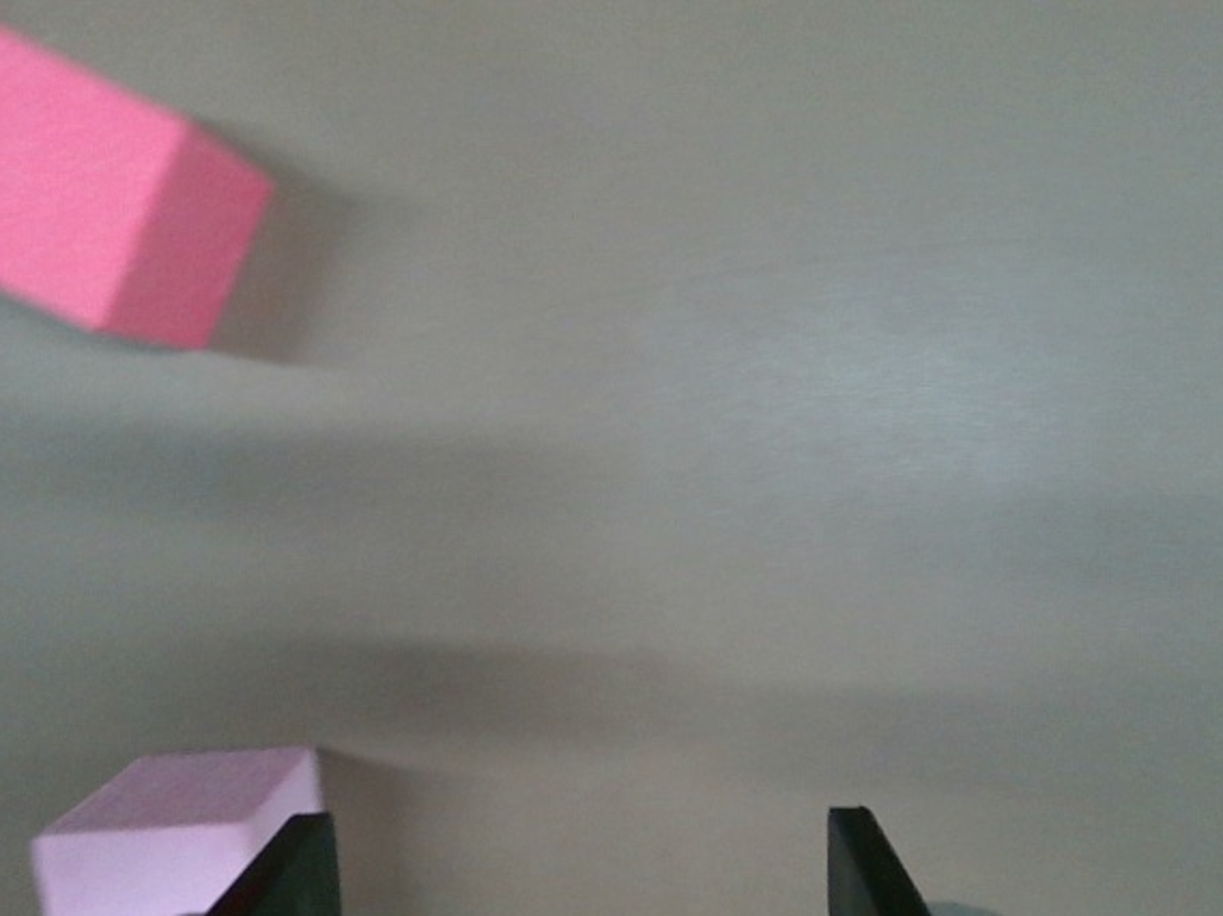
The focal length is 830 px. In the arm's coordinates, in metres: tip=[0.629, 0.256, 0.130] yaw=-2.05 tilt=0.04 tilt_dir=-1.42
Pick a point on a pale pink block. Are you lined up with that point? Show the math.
Pale pink block: at (153, 848)
Where the gripper would land: (592, 654)
Offset right in the picture ≈ -0.123 m
Offset up in the picture ≈ -0.037 m
Picture right, in the arm's axes = (cos(yaw), sin(yaw)) = (cos(-2.05), sin(-2.05)) = (-0.461, -0.887)
Picture up, in the arm's axes = (-sin(yaw), cos(yaw)) = (0.887, -0.461)
Move = offset right · picture right + offset up · picture up = -0.123 · (-0.461, -0.887) + (-0.037) · (0.887, -0.461) = (0.024, 0.126) m
Goal = tip + move = (0.629, 0.256) + (0.024, 0.126) = (0.653, 0.382) m
Distance to move = √(0.024² + 0.126²) = 0.128 m
Lined up (within 0.02 m)? 0.128 ≥ 0.02, so no
